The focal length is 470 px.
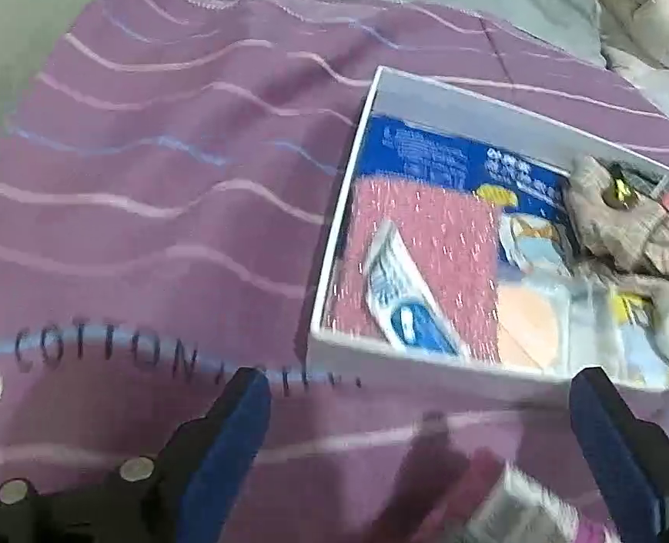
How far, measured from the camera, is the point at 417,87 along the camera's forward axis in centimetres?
28.7

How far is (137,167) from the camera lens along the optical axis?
21.5cm

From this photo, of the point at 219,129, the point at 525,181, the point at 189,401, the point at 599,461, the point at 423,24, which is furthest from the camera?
the point at 423,24

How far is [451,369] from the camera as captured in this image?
0.595ft

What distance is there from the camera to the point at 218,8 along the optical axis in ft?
1.068

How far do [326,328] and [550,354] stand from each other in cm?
11.9

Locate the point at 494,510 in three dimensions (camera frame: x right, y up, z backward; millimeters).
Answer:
(48, -77, -130)

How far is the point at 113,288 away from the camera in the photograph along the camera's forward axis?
0.557 ft

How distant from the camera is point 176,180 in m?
0.216

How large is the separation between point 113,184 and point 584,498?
26.2 centimetres

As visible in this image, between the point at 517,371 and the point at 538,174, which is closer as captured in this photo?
the point at 517,371

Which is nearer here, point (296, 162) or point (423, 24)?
point (296, 162)

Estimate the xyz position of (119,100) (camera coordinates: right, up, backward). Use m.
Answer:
(-0.129, 0.096, -0.243)

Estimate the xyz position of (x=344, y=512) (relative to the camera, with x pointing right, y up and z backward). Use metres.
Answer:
(0.001, -0.090, -0.161)

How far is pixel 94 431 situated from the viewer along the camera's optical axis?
13.8 centimetres

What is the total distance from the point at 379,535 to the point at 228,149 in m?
0.194

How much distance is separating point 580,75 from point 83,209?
0.414 meters

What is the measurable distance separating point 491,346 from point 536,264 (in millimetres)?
77

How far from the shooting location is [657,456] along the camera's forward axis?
0.068 m

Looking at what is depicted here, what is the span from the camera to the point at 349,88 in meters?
0.298

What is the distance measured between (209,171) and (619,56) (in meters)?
0.731

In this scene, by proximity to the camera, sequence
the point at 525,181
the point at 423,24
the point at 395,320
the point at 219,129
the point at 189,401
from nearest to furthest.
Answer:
1. the point at 189,401
2. the point at 395,320
3. the point at 219,129
4. the point at 525,181
5. the point at 423,24

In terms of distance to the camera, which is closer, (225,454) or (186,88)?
(225,454)
